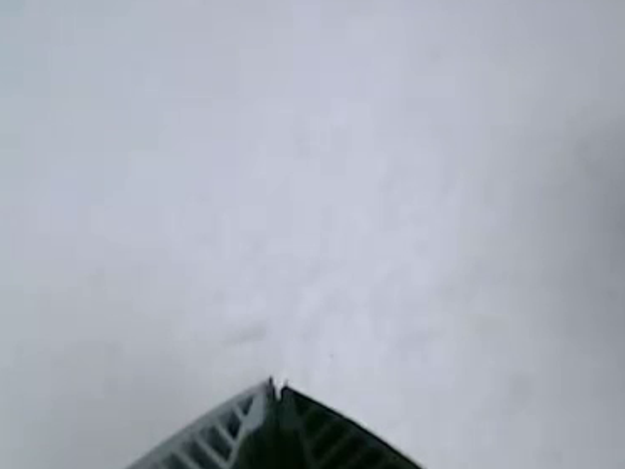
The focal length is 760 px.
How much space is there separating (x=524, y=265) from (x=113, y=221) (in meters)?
0.124

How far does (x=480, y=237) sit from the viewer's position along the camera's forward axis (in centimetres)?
21.2

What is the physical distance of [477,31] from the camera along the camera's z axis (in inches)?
9.64

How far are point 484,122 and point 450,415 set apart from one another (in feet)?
0.291

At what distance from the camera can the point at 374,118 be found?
23.7 cm

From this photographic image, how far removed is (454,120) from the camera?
0.231 metres

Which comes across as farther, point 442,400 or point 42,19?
point 42,19

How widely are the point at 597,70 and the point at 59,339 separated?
176 mm

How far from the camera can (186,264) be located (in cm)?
22.5

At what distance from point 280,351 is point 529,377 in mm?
65

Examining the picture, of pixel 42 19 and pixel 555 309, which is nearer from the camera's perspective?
pixel 555 309

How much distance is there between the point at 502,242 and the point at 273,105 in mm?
87

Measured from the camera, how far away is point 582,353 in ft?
0.625

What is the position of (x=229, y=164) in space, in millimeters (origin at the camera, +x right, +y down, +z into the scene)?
(-26, -22, 240)

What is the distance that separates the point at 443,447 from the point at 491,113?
100 mm

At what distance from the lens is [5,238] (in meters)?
0.243

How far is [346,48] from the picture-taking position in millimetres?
254

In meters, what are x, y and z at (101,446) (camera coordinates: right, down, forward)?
(-0.056, 0.056, 0.203)

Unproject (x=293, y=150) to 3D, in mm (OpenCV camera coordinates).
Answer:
(-6, -26, 238)

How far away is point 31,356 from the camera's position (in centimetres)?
22.0
